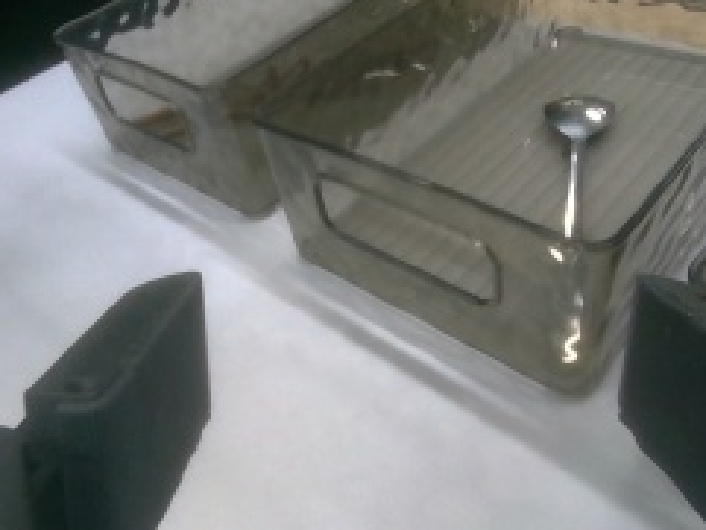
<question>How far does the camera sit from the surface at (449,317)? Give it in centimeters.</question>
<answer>About 24.7 cm.</answer>
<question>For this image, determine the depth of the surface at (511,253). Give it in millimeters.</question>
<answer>About 196 mm.</answer>
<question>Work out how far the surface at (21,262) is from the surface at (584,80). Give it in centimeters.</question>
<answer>About 33.5 cm.</answer>
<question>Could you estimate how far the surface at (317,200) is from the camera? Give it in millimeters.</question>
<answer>About 260 mm.</answer>
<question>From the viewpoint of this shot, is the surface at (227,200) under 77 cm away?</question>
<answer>Yes.</answer>
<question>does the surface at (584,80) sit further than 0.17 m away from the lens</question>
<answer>Yes.</answer>
